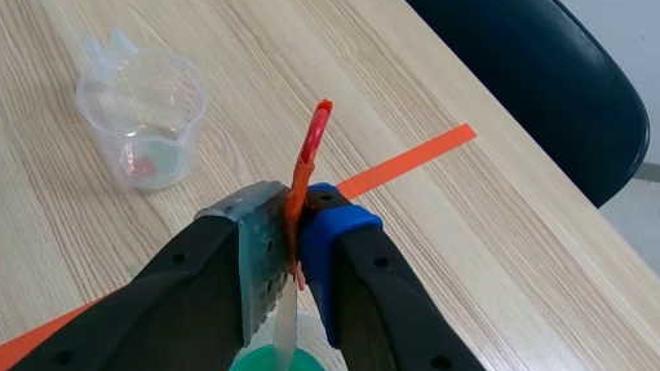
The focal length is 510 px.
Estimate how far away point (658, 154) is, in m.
1.526
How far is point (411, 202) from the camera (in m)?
0.491
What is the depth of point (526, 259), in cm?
49.0
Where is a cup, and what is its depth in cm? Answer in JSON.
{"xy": [141, 98], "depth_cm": 47.3}
